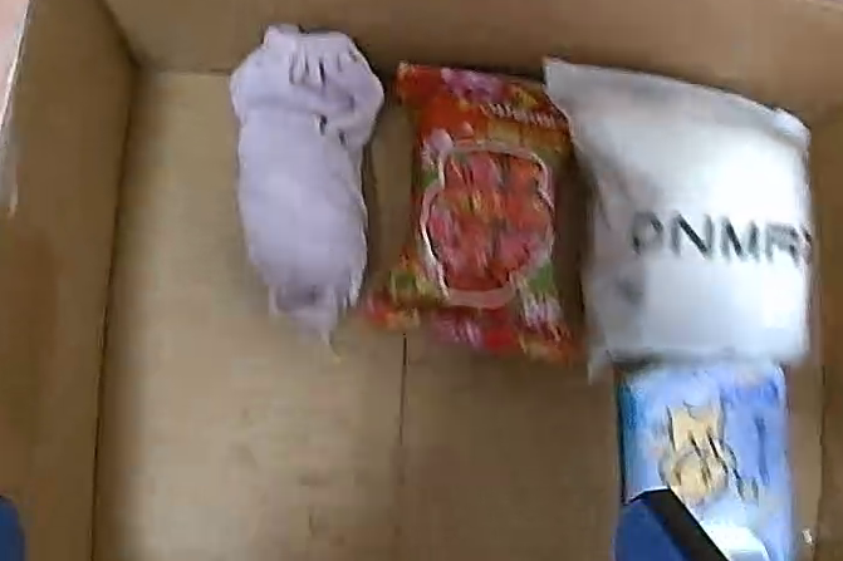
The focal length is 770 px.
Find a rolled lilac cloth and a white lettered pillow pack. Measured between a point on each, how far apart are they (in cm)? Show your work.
Rolled lilac cloth: pixel (310, 176), depth ≈ 27.4 cm
White lettered pillow pack: pixel (700, 226), depth ≈ 25.0 cm
Gap in the image plane ≈ 14.0 cm
Depth gap = 27.4 - 25.0 = 2.4 cm
Distance = √(gap in the image plane² + depth gap²) = √(14.0² + 2.4²) = 14.2 cm
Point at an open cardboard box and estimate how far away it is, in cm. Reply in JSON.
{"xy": [47, 301], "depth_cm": 24.9}
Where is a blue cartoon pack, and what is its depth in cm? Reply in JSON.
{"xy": [712, 452], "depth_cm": 26.9}
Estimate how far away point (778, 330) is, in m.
0.263
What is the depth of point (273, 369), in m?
0.308
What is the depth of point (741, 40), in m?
0.257
